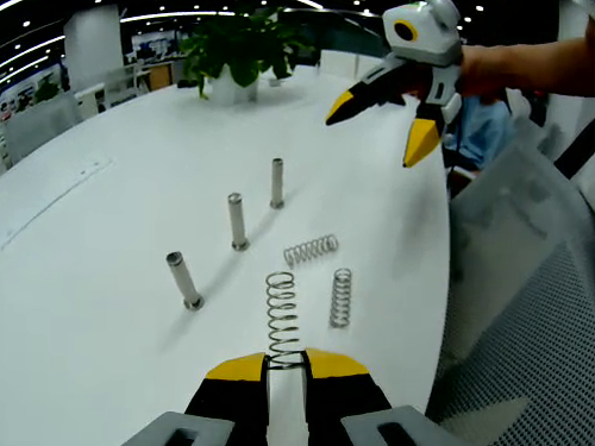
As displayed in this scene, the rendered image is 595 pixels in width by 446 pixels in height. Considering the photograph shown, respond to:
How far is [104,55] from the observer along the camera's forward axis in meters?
2.96

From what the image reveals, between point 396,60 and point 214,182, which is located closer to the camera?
point 396,60

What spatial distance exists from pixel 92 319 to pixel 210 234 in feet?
0.50

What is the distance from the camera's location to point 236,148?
1.389 feet

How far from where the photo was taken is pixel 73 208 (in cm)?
27.6

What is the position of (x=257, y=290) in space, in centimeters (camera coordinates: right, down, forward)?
(-3.4, 5.8, 21.0)

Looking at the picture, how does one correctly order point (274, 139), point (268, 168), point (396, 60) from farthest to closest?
point (274, 139) > point (268, 168) > point (396, 60)

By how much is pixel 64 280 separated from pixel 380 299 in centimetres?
33.2

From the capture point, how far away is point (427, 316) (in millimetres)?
199

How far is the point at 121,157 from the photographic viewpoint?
15.68 inches

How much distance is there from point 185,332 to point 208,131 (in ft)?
1.42

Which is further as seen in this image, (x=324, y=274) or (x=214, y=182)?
(x=214, y=182)

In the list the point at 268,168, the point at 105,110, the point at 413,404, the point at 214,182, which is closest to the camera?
the point at 413,404

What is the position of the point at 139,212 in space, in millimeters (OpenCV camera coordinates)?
(-200, -16, 277)

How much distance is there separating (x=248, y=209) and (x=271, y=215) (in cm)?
3.0

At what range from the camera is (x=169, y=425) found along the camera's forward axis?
45 mm

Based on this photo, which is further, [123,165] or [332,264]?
[123,165]

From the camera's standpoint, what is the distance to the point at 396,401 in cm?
14.1

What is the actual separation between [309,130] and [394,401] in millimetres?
495

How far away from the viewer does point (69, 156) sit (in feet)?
1.41

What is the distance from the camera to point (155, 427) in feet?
0.14

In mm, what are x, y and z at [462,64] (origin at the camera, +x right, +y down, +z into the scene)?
(187, -179, 195)

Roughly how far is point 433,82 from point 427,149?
0.09m
